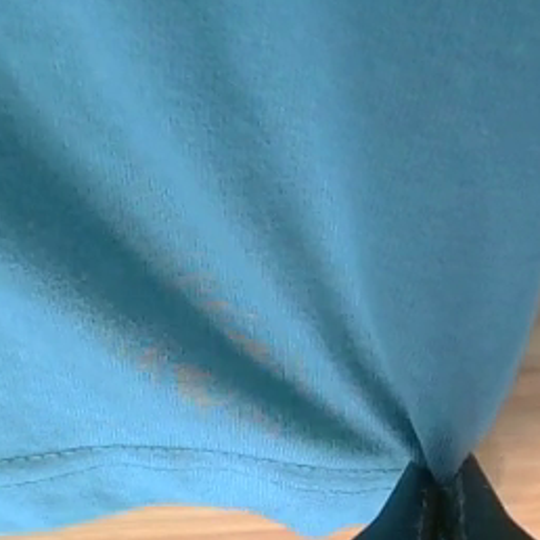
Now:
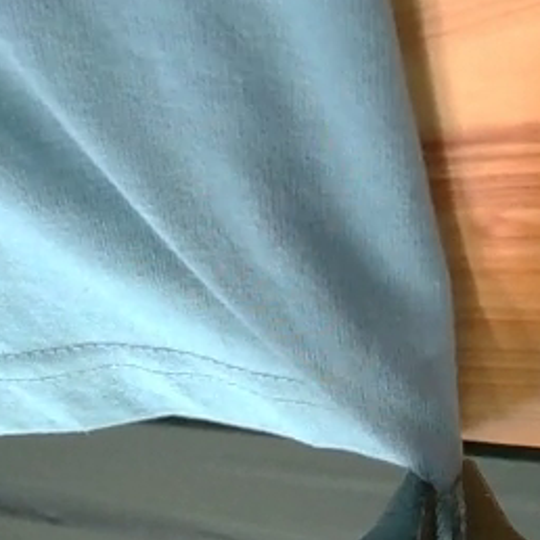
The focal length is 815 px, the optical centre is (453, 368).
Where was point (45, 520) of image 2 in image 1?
out of view
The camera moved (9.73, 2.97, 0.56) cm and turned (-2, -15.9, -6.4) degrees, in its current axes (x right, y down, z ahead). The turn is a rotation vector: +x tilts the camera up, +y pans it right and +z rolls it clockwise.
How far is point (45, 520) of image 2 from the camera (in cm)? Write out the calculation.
In image 1: out of view, so can't triangulate
Depth ≈ 28.2 cm
